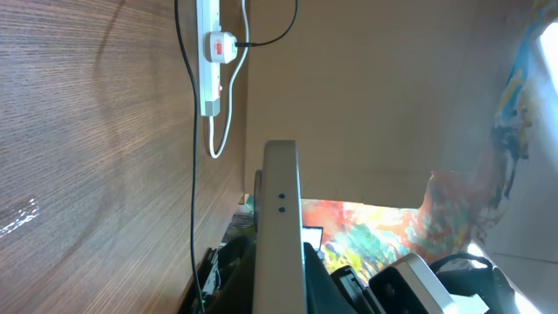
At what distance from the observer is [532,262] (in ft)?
8.637

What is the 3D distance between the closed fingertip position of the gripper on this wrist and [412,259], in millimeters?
129

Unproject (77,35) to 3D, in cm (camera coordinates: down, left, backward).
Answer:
(-9.9, 16.3, -22.5)

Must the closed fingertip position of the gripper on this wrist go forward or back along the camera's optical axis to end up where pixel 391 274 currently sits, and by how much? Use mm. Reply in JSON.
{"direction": "forward", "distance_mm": 97}

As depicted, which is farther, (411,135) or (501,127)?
(501,127)

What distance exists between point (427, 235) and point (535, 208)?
37.77 inches

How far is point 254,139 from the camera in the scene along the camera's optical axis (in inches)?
37.45

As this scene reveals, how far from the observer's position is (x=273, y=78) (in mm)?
873

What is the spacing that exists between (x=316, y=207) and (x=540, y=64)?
7.117ft

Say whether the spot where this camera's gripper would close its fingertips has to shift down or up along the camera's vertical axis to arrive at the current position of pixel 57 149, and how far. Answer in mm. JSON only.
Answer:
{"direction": "up", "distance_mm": 40}

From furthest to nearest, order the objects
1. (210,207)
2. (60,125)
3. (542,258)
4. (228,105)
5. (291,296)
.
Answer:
(542,258) > (228,105) > (210,207) > (60,125) > (291,296)

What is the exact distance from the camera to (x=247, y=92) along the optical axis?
2.908ft

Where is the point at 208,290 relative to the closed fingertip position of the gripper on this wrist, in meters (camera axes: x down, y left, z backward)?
(0.247, 0.149, -0.498)

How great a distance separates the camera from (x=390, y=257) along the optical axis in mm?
2943

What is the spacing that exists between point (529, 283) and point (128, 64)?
12.212ft

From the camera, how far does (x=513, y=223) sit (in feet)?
8.734

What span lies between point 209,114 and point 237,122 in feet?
0.971

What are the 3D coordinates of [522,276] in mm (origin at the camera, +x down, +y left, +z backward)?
(1141, -2329, -2683)

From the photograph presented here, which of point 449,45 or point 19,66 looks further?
point 449,45

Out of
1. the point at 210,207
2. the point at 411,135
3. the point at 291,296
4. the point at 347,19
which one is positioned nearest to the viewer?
the point at 291,296

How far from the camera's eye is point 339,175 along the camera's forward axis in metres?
0.986

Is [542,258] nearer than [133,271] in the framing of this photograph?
No

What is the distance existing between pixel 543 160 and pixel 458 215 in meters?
0.826

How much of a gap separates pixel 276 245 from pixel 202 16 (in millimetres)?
466

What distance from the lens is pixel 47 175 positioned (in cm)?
21.3

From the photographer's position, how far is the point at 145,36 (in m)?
0.318

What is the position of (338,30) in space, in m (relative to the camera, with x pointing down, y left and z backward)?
(-0.366, -0.170, -0.811)
